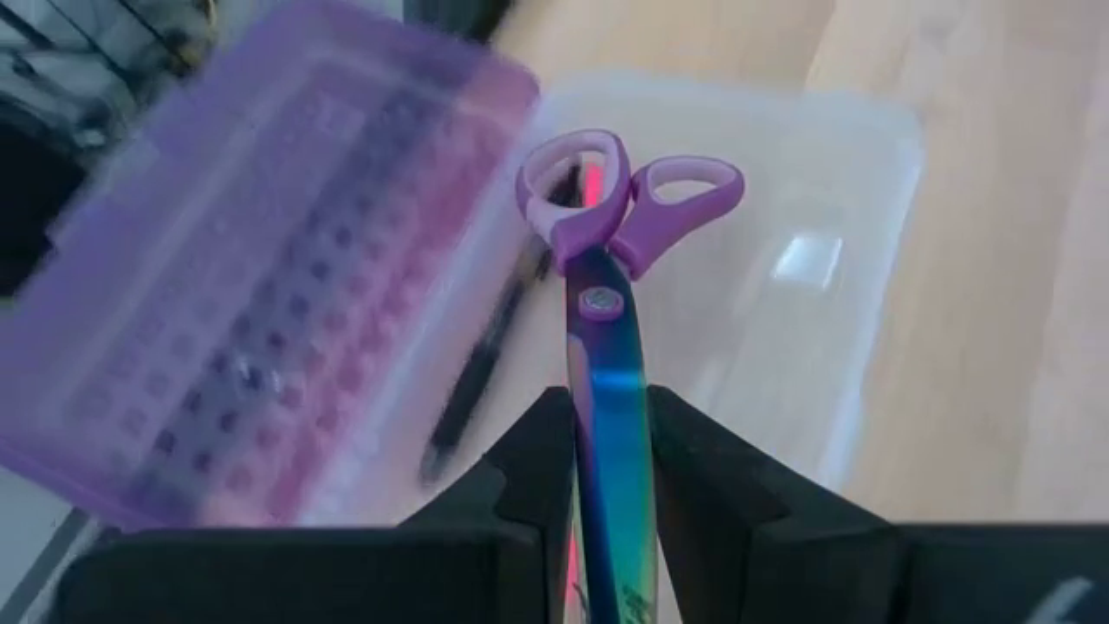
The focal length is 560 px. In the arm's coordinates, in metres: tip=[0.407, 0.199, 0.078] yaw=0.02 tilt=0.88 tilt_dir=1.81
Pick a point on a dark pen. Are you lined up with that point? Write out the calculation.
Dark pen: at (487, 371)
Spot straight below the gripper: (610, 414)
Gap right in the picture ~ -0.057 m
Gap up in the picture ~ 0.045 m
Picture right, in the arm's axes = (cos(yaw), sin(yaw)) = (cos(0.02), sin(0.02)) = (1.000, 0.020)
Picture up, in the arm's axes = (-sin(yaw), cos(yaw)) = (-0.020, 1.000)
Move = gap right * picture right + gap up * picture up = -0.057 * (1.000, 0.020) + 0.045 * (-0.020, 1.000) = (-0.058, 0.044) m
Target = tip + move = (0.407, 0.199) + (-0.058, 0.044) = (0.349, 0.243) m
Length of the move = sqrt((-0.058)**2 + 0.044**2) = 0.073 m
Lined up (within 0.02 m)? 0.073 >= 0.02, so no
